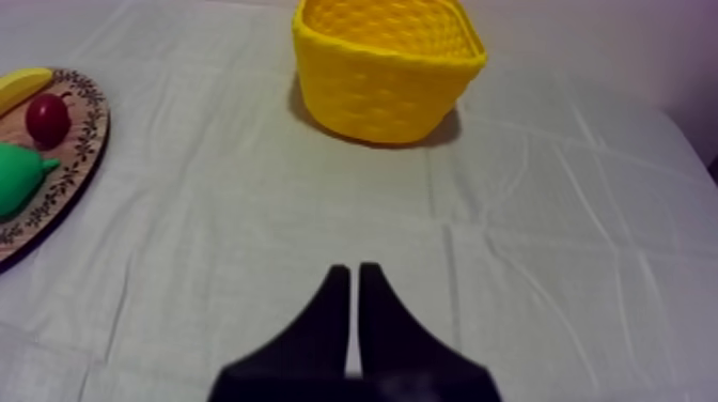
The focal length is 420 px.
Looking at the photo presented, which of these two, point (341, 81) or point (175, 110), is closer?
point (341, 81)

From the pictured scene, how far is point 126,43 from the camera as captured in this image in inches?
17.80

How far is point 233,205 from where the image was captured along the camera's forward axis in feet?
1.04

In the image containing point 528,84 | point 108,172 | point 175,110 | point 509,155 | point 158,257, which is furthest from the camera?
point 528,84

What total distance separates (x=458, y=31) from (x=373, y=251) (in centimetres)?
27.1

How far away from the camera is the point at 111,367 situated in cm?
21.0

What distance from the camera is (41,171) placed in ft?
0.90

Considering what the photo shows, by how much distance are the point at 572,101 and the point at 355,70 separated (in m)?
0.40

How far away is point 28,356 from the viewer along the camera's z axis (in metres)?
0.19

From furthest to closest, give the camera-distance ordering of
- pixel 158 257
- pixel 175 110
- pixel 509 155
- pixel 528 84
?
pixel 528 84 > pixel 509 155 > pixel 175 110 > pixel 158 257

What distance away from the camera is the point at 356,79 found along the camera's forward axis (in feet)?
1.09

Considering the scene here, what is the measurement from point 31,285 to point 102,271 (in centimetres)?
6.3

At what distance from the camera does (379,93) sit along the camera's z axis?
343 millimetres

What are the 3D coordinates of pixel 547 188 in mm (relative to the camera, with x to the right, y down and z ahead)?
(185, -14, 410)

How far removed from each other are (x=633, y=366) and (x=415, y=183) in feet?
0.85

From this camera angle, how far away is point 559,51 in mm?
613

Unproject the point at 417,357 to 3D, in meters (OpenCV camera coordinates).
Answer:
(0.009, 0.031, 0.078)

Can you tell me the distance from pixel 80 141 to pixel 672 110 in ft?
3.12

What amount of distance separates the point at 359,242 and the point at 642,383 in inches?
10.70

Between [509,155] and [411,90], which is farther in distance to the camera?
[509,155]

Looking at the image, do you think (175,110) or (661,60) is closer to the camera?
(175,110)

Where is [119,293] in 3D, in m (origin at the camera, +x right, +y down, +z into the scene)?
(-0.175, 0.063, 0.245)

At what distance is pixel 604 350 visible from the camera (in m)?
0.29
